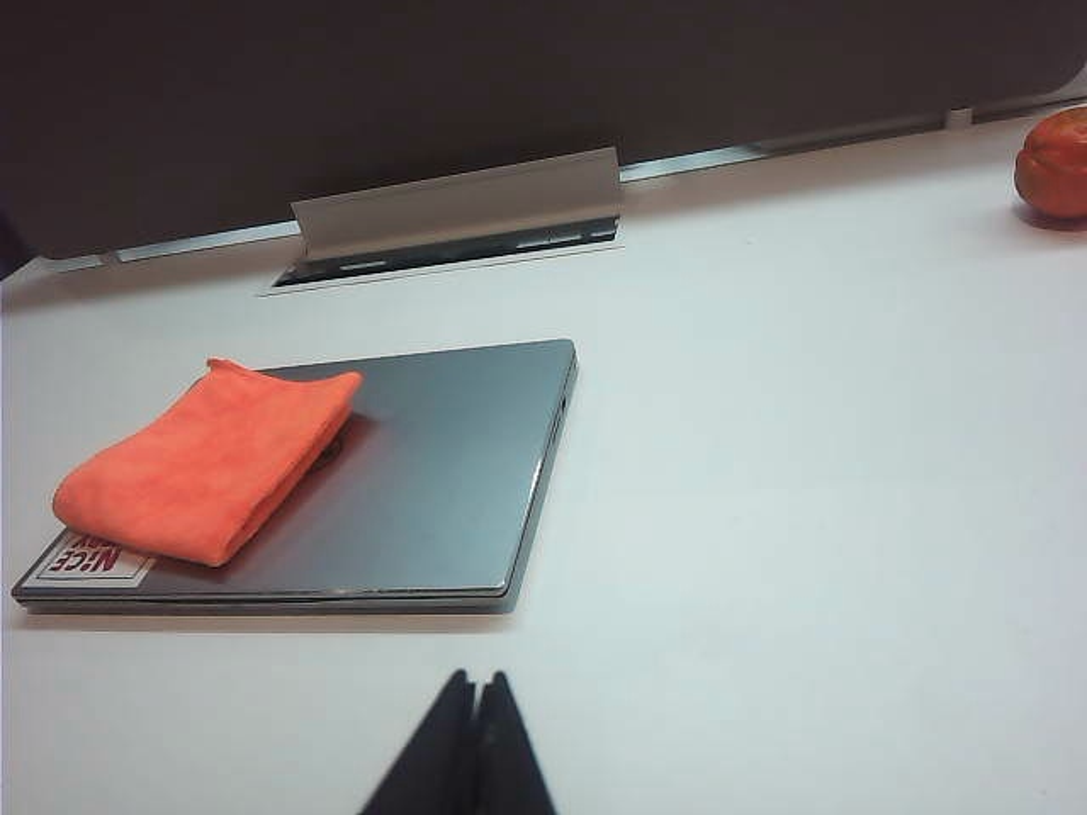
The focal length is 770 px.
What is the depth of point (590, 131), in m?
0.788
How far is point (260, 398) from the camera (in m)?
0.556
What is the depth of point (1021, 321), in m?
0.486
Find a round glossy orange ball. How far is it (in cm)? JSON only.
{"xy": [1053, 162], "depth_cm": 53.3}
